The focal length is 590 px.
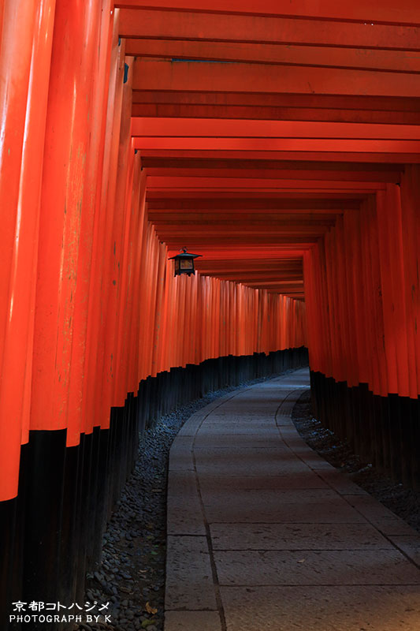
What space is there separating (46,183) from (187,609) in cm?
242

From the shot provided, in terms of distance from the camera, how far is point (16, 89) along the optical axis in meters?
1.79

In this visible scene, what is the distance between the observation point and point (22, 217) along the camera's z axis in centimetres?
201

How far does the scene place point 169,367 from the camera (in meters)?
12.4

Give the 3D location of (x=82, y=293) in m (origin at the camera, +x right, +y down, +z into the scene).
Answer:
(-0.65, -0.11, 2.99)

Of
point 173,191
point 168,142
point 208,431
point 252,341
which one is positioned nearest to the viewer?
point 168,142

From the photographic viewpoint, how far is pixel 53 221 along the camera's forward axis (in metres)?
2.54

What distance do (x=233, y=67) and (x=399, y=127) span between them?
178cm

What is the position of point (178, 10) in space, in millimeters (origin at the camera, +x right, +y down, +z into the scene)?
(-209, -2022, 3912)

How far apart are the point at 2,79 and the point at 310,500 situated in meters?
5.02

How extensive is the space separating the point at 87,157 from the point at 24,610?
2.05m

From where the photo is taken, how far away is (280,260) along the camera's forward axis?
1436cm

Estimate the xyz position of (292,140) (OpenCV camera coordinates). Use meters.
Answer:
(0.85, -1.80, 6.06)

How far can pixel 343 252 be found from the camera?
9.09m

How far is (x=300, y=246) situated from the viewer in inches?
459

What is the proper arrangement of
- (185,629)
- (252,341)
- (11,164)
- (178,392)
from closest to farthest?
(11,164) < (185,629) < (178,392) < (252,341)

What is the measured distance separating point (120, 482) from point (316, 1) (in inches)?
179

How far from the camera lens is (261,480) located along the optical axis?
672 centimetres

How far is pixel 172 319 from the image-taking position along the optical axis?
12555mm

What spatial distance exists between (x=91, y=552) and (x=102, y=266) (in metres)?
1.90

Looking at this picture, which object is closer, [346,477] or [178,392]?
[346,477]

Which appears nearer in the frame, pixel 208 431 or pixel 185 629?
pixel 185 629

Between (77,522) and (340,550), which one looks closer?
(77,522)
